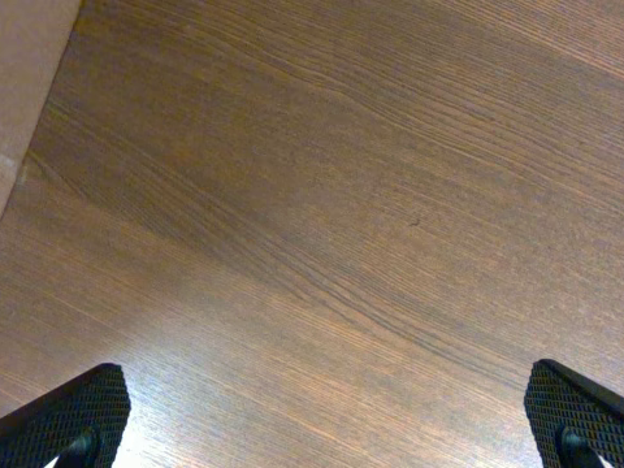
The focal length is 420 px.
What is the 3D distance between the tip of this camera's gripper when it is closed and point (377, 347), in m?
0.279

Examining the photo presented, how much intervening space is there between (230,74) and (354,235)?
0.180 m

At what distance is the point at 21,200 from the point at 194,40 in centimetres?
22.3

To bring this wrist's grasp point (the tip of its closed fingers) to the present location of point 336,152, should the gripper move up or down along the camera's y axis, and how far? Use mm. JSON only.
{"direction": "up", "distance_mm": 104}

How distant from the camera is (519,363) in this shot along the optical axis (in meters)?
0.344

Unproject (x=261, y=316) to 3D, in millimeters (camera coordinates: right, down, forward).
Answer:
(-44, 73, 376)

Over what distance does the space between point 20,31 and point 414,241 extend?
37.3 cm

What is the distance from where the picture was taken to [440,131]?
0.351 metres

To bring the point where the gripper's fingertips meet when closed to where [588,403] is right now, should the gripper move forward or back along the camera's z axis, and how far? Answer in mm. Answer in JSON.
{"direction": "back", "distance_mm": 23}

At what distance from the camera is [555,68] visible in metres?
0.336

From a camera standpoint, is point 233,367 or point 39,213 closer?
point 233,367

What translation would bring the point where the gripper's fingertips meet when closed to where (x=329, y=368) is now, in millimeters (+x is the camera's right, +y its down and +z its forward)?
(12, 84, 273)

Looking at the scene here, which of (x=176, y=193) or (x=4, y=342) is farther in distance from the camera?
(x=4, y=342)

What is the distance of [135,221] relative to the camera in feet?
1.289

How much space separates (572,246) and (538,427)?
0.982 feet

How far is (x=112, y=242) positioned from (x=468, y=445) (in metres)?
0.364

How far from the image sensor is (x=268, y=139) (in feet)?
1.225

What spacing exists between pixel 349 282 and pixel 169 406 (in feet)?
0.661

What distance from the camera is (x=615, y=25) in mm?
328

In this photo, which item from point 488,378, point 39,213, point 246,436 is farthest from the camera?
point 39,213

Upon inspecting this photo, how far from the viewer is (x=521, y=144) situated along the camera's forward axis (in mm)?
341

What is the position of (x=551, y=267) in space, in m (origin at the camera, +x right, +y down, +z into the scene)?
(0.199, 0.028, 0.339)

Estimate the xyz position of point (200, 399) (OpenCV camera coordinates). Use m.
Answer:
(-0.100, 0.151, 0.386)

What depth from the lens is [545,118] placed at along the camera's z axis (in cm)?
33.8

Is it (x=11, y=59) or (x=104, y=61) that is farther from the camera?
(x=104, y=61)

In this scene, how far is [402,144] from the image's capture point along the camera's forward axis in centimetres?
35.6

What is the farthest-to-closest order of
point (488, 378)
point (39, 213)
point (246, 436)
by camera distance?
1. point (39, 213)
2. point (246, 436)
3. point (488, 378)
